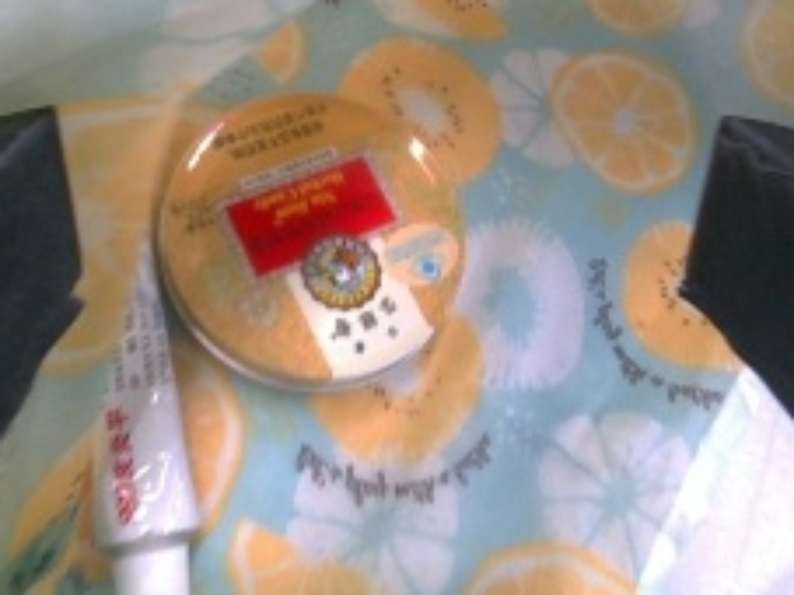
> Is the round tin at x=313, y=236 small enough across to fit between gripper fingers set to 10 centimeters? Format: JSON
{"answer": true}
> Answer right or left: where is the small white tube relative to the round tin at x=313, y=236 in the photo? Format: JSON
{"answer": "left"}
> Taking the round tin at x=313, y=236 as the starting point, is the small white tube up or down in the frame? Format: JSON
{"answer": "down"}
